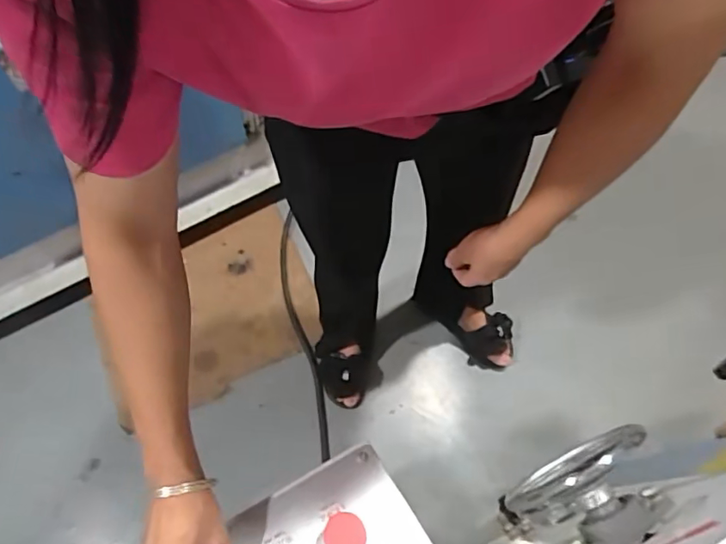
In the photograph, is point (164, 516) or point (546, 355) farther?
point (546, 355)

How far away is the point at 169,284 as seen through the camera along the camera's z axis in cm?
43.8

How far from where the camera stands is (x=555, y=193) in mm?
508

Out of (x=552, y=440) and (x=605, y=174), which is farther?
(x=552, y=440)

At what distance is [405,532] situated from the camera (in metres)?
0.494

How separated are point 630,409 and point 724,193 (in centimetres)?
77.3

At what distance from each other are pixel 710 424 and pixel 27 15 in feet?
4.777

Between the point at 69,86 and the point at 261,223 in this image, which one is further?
the point at 261,223

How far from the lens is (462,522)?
1.128 metres

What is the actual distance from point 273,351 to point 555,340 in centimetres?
71.9

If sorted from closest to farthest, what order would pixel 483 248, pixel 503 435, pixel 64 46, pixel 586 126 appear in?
1. pixel 64 46
2. pixel 586 126
3. pixel 483 248
4. pixel 503 435

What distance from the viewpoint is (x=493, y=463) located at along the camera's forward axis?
1.198m

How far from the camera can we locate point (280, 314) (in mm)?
1346

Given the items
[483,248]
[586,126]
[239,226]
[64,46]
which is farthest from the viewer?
[239,226]

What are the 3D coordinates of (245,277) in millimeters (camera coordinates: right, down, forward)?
(-310, 15, 1348)

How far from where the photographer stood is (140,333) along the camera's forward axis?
0.420m

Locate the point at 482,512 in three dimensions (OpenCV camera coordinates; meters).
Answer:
(0.251, 0.520, 1.144)

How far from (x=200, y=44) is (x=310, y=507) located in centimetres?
42.0

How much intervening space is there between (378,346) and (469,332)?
0.705ft

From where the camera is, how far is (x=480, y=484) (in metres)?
1.174

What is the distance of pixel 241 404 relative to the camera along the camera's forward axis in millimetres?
1231

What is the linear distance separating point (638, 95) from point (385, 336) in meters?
0.944

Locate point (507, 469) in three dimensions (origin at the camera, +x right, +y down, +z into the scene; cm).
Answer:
(31.7, 44.3, 119.6)
